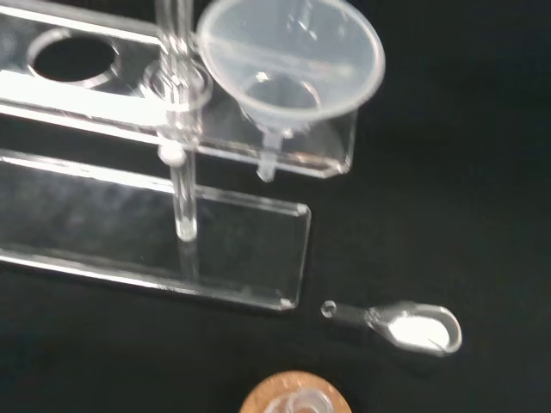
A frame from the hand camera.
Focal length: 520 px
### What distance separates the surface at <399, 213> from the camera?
Around 47.1 cm.

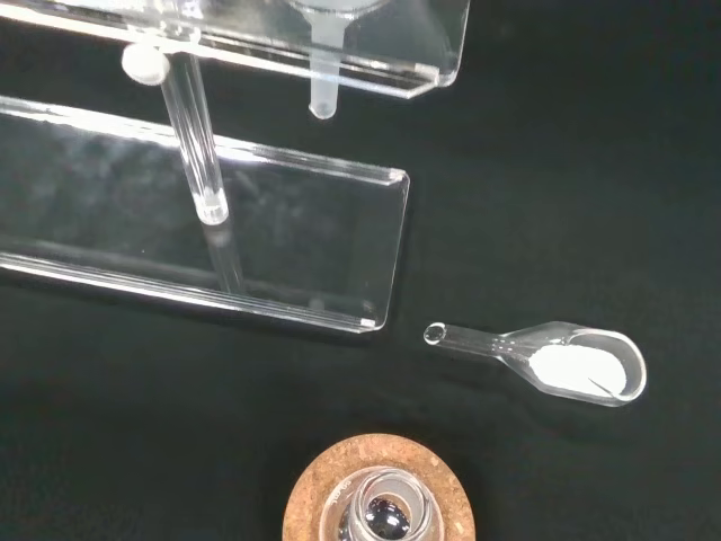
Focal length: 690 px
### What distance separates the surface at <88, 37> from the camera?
Around 40.7 cm.

